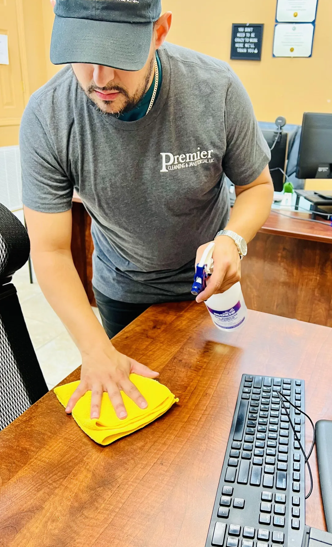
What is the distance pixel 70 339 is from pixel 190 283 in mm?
1603

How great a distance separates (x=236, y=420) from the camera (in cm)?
76

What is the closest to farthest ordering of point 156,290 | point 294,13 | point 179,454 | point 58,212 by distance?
point 179,454 → point 58,212 → point 156,290 → point 294,13

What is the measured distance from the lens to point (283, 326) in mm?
1065

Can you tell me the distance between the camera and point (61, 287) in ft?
3.30

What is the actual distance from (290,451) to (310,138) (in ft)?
6.29

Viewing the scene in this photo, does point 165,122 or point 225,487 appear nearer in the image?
point 225,487

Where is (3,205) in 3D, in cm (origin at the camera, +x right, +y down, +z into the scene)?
(-32, -13, 87)

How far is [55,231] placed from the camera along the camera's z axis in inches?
39.9

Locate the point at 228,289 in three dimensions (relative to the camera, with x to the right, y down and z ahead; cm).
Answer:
(13, 3, 95)

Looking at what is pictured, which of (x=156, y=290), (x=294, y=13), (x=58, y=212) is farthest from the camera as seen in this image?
(x=294, y=13)

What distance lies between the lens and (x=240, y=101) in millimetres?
1069

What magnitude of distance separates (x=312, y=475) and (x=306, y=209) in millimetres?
1981

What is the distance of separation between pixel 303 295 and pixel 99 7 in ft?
5.95

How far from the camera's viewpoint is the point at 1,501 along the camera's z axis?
617 millimetres

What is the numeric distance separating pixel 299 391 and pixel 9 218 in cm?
63

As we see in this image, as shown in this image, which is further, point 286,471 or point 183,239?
point 183,239

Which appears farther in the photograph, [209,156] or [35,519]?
[209,156]

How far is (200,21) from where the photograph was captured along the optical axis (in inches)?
152

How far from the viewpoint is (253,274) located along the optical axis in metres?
2.35

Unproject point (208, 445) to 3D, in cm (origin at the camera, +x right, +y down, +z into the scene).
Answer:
(7, 27, 72)

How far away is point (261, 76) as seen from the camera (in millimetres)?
3836

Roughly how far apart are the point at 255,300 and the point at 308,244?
0.42 metres
